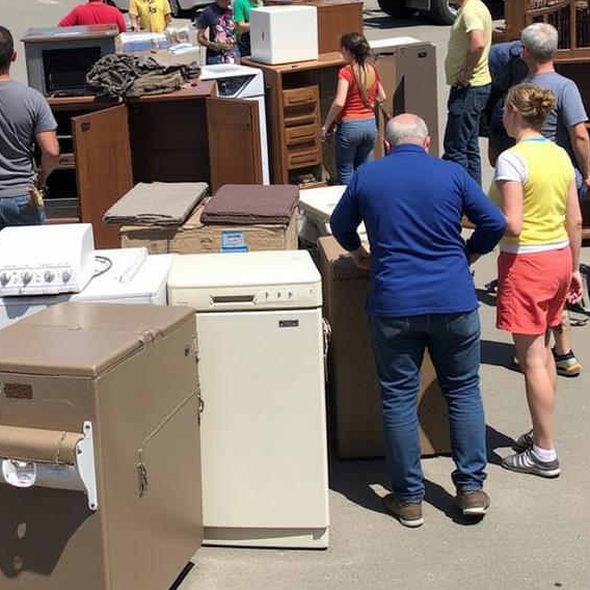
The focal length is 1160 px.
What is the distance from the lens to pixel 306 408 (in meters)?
4.98

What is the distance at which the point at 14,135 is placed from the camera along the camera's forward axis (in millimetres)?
6303

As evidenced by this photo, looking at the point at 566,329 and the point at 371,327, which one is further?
the point at 566,329

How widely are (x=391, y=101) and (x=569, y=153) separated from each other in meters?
3.28

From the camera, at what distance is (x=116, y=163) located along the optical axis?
800 cm

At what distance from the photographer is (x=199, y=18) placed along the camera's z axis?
40.6ft

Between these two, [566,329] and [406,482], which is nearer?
[406,482]

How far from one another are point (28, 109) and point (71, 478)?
3.02m

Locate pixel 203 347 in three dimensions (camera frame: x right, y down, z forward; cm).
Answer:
(-39, 22, 487)

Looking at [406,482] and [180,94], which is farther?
[180,94]

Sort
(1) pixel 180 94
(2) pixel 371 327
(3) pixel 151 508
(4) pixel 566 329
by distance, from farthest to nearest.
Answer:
(1) pixel 180 94 > (4) pixel 566 329 > (2) pixel 371 327 > (3) pixel 151 508

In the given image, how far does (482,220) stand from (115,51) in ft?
14.7

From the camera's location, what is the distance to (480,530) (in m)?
5.30

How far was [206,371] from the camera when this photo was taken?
4899 millimetres

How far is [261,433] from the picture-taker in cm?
501

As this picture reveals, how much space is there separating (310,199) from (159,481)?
2359mm

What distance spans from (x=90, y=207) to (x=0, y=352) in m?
3.92

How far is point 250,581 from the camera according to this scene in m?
4.92

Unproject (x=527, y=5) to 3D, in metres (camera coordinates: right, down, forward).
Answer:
(1.98, -2.46, 9.93)

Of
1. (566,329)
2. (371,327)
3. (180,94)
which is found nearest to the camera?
(371,327)

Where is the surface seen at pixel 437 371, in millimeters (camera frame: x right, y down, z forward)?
(624, 332, 5217)

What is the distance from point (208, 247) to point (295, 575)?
1710 millimetres

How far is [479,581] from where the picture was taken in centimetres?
490
